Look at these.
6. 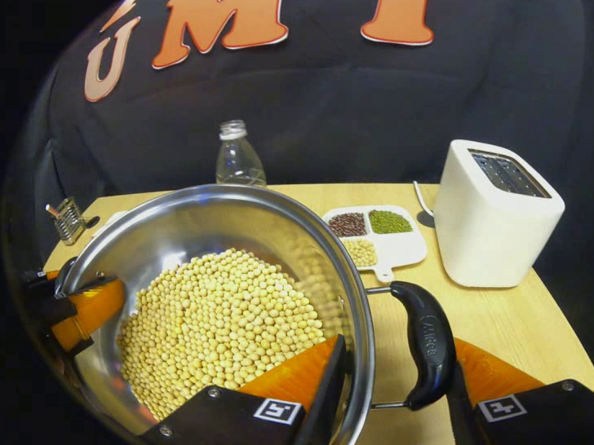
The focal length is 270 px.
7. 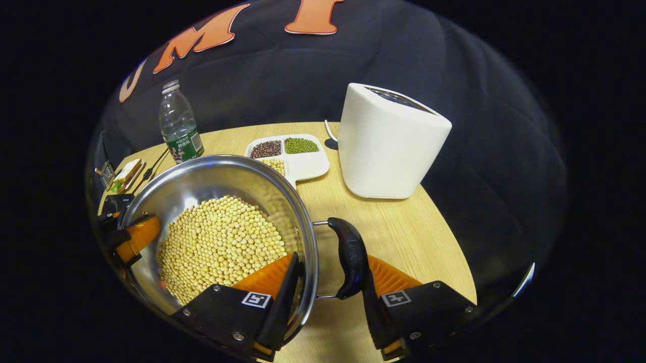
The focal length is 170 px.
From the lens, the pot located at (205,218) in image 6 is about 21.2 centimeters away.
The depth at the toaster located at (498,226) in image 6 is 20.1 centimeters.
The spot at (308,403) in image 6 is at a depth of 7.2 centimeters.
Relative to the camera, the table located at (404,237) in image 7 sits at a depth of 18.5 centimeters.
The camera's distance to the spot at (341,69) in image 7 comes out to 36.8 centimeters.
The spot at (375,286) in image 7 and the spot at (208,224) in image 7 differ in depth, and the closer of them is the spot at (375,286) in image 7.
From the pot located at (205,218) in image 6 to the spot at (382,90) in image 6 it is 47.4 centimeters.
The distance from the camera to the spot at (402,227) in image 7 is 19.6 centimeters.
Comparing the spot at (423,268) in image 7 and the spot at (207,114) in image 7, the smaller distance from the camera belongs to the spot at (423,268) in image 7.
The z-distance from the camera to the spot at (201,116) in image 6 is 58.5 centimeters.
